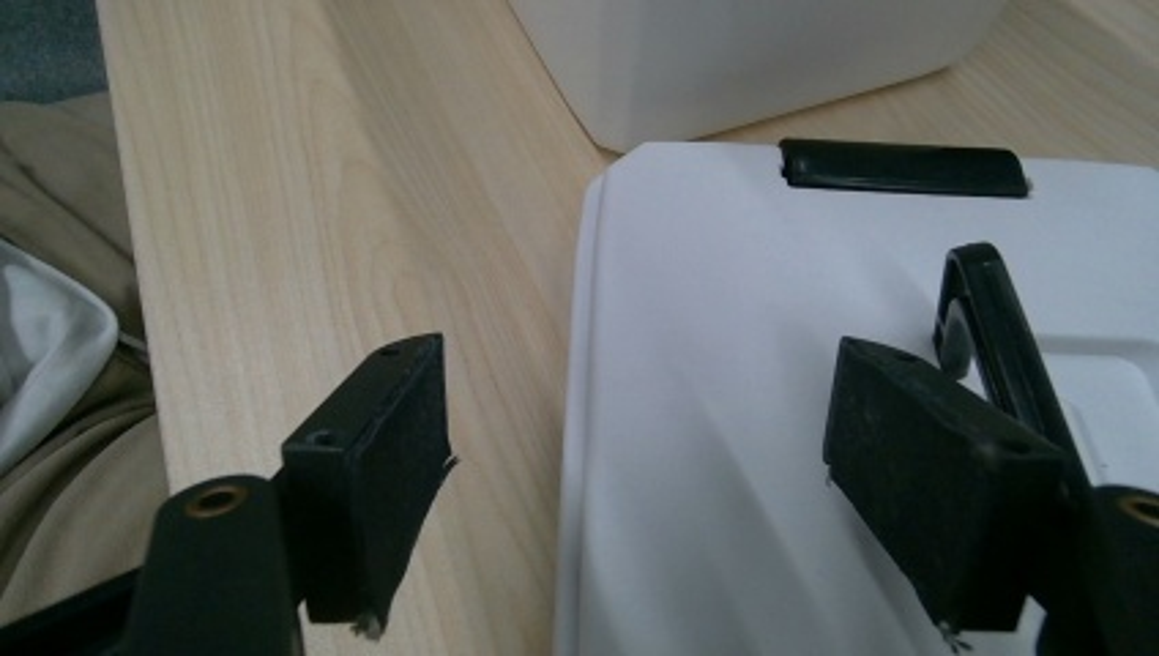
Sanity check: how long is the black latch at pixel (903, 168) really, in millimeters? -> 68mm.
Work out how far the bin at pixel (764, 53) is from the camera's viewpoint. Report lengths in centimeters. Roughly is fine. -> 18cm.
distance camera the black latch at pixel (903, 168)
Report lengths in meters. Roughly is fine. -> 0.17m.
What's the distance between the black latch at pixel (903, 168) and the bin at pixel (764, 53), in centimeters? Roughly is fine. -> 5cm.
